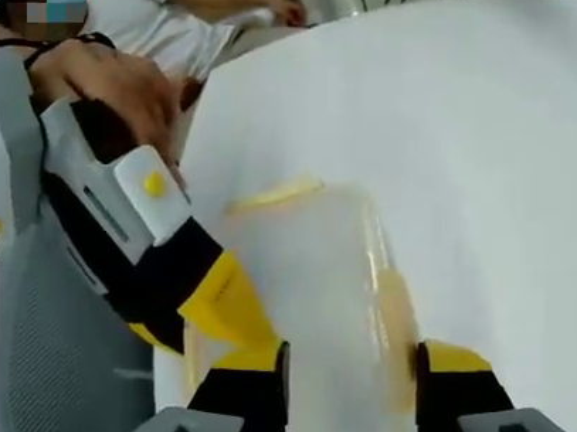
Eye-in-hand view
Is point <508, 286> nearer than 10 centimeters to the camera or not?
no
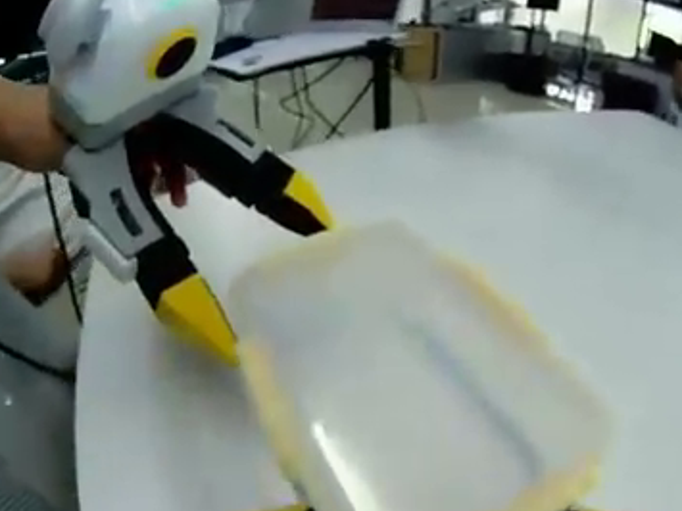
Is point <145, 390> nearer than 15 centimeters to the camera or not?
no
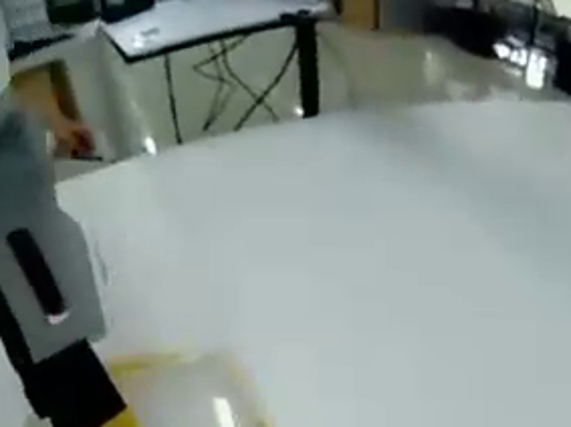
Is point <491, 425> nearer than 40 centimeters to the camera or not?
yes
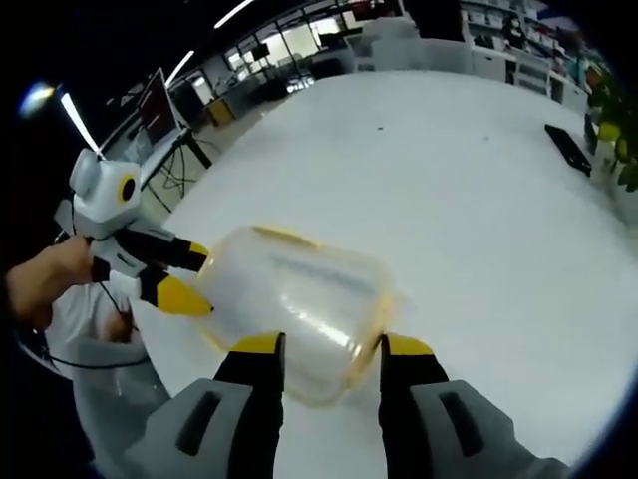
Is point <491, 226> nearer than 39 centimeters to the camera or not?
yes
